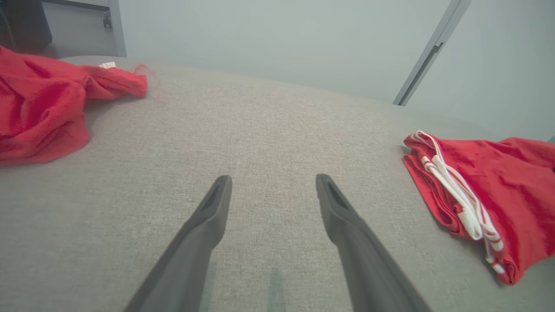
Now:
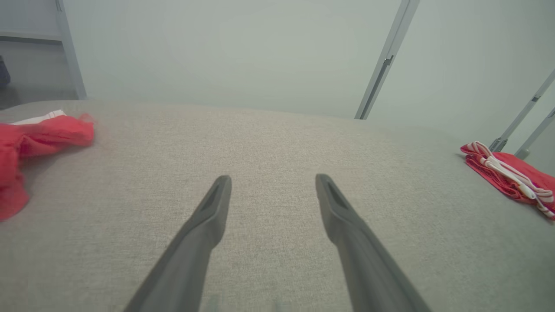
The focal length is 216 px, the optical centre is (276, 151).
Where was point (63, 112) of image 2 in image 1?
[115, 65]
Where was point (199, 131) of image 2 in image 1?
[244, 96]
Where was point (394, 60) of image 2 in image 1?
[443, 48]
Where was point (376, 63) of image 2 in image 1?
[423, 49]
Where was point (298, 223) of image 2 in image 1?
[346, 194]
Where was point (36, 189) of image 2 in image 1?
[96, 130]
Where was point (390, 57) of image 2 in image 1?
[439, 44]
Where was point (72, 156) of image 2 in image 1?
[128, 104]
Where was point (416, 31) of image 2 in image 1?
[472, 18]
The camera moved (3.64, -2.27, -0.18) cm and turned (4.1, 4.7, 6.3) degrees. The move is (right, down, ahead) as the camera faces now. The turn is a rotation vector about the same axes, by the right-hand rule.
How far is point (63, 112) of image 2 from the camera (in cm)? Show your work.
In image 1: (115, 65)
Lens distortion: too large to triangulate
Depth ~ 31.6 cm
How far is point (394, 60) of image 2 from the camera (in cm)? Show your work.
In image 1: (443, 48)
Lens distortion: too large to triangulate
Depth ~ 78.6 cm
